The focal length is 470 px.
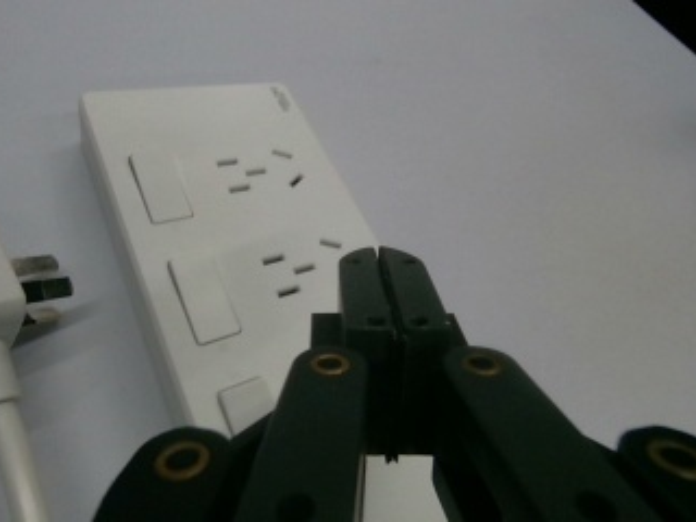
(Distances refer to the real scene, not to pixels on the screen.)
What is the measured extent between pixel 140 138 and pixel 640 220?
291 millimetres

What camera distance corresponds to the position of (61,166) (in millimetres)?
176

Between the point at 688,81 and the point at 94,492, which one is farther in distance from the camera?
the point at 688,81

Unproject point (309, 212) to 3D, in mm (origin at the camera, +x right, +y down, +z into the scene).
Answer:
(-14, -18, 177)

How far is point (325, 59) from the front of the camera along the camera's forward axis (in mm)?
275

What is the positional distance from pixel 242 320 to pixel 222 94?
0.337ft

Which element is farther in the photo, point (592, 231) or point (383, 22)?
point (383, 22)

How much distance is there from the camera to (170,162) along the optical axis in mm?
165

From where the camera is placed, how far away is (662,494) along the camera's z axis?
54 millimetres

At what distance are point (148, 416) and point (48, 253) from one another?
0.220 ft

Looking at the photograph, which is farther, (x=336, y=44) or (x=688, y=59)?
(x=688, y=59)

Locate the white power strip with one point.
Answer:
(225, 251)

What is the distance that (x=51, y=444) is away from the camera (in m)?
0.13

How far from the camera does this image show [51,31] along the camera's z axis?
8.33 inches

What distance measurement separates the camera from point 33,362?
0.14 metres

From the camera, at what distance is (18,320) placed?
0.12 m

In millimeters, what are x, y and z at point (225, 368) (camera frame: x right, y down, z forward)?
(-35, 31, 134)

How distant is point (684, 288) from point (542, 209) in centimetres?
9.5
